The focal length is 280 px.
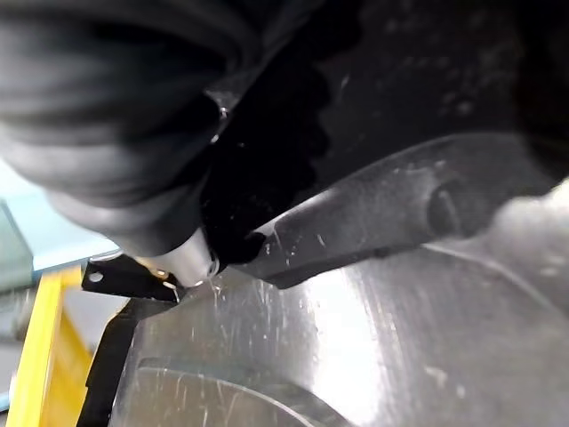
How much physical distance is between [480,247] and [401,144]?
0.040m

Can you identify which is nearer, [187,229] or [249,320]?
[187,229]

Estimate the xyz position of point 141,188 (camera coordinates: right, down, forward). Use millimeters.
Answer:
(-30, -9, 66)

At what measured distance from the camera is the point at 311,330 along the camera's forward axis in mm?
108

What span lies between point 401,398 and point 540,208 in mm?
62

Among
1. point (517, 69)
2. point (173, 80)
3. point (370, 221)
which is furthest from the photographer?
point (370, 221)

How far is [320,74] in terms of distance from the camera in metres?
0.081

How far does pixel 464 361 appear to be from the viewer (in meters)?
0.072

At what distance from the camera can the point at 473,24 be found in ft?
0.219

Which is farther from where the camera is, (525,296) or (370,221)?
(370,221)

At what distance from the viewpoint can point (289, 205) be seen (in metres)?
0.127

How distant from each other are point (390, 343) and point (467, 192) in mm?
50

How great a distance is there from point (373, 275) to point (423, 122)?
5.1cm

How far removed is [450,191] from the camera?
0.084 meters

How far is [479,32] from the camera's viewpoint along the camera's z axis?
0.223 feet

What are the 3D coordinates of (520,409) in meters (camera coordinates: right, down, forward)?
(0.055, 0.040, 0.061)

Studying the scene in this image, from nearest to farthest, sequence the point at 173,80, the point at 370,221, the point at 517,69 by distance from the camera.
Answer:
1. the point at 173,80
2. the point at 517,69
3. the point at 370,221

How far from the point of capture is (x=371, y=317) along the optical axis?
0.304 feet

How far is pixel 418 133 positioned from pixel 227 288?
11.1cm

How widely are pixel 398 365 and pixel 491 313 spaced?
2.9 centimetres

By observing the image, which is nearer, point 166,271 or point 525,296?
point 525,296

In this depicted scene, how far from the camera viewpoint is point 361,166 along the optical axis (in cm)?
10.4

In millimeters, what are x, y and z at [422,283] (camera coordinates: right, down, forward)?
(45, 17, 84)
